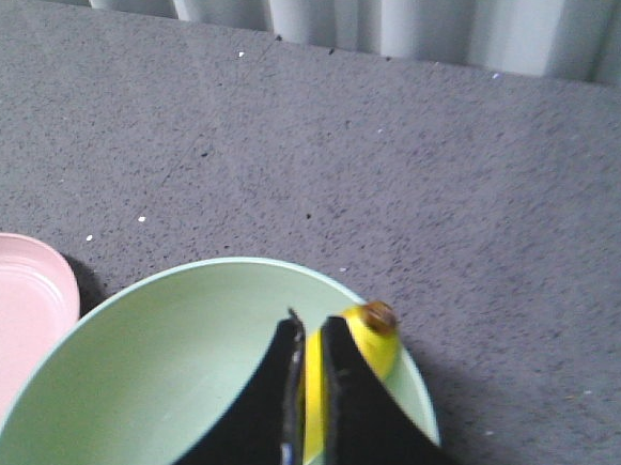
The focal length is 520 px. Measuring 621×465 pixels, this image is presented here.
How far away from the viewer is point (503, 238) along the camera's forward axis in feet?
1.280

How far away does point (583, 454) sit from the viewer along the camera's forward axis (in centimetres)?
29.4

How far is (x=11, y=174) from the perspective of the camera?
1.617 ft

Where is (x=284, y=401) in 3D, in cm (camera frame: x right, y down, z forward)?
(-0.4, 2.6, 8.0)

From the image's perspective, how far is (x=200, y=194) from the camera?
1.478 ft

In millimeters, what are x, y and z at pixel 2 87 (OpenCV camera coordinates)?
(-351, -166, 592)

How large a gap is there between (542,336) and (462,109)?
9.16 inches

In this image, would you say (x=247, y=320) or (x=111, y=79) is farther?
(x=111, y=79)

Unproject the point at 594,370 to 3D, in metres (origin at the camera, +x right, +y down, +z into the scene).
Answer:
(0.171, 0.082, 0.322)

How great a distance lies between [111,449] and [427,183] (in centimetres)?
29.6

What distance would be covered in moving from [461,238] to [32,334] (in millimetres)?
315

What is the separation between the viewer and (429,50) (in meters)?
0.552

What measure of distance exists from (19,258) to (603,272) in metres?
0.426

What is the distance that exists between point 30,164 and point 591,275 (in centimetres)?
48.8

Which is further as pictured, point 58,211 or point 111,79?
point 111,79

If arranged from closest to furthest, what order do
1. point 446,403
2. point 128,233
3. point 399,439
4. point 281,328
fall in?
point 399,439 < point 281,328 < point 446,403 < point 128,233

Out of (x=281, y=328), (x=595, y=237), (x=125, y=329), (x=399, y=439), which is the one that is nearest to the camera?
(x=399, y=439)

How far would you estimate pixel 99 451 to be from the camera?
0.917ft

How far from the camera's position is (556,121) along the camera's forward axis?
1.519ft

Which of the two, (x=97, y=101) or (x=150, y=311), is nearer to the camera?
(x=150, y=311)

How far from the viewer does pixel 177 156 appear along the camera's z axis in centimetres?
48.5

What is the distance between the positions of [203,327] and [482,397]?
170mm

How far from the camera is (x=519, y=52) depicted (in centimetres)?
51.0
